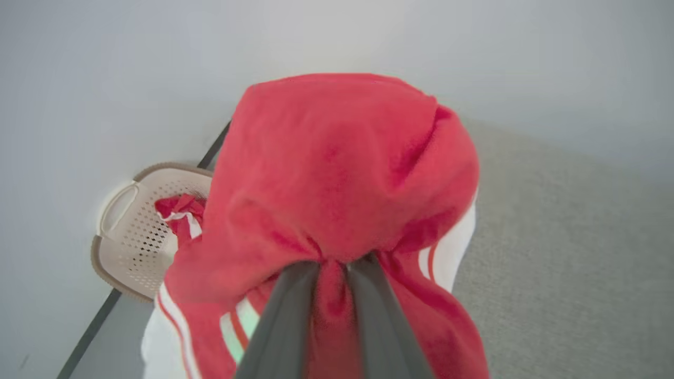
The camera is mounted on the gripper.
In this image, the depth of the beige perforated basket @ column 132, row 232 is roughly 0.51 m.
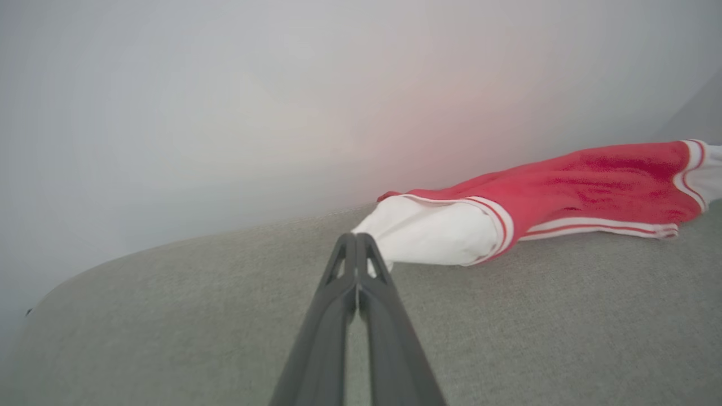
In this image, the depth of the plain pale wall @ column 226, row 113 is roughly 0.28 m.
